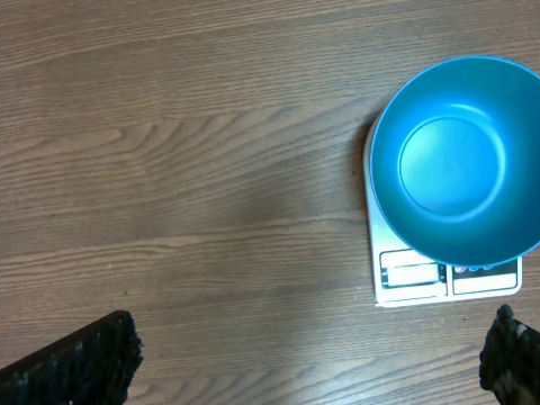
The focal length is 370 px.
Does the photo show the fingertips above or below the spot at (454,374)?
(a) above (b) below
a
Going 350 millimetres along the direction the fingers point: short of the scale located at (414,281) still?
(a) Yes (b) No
b
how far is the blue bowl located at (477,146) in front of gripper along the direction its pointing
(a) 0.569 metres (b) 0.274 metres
b
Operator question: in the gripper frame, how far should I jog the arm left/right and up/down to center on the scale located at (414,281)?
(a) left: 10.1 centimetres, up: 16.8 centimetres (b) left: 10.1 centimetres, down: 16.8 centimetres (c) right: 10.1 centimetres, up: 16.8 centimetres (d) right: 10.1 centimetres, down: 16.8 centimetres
d
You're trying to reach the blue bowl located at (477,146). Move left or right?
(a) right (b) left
a
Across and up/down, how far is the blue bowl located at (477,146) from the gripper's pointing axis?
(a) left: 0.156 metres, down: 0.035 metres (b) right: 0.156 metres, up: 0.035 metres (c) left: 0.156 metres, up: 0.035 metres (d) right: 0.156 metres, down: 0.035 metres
d
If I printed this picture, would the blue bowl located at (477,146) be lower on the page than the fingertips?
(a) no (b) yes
a
